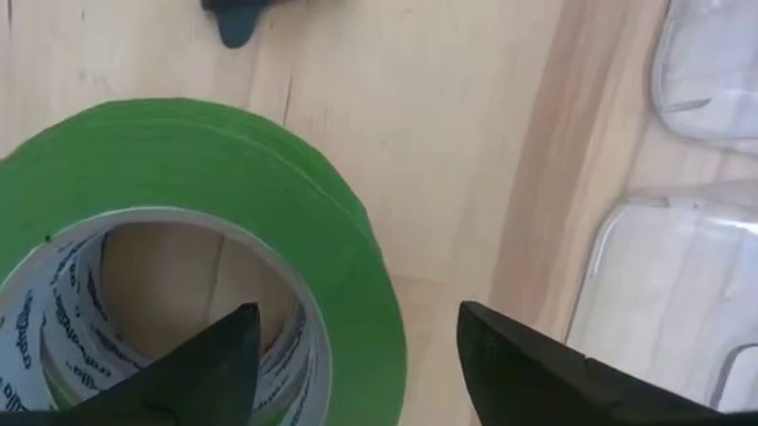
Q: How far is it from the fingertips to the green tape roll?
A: About 5.8 cm
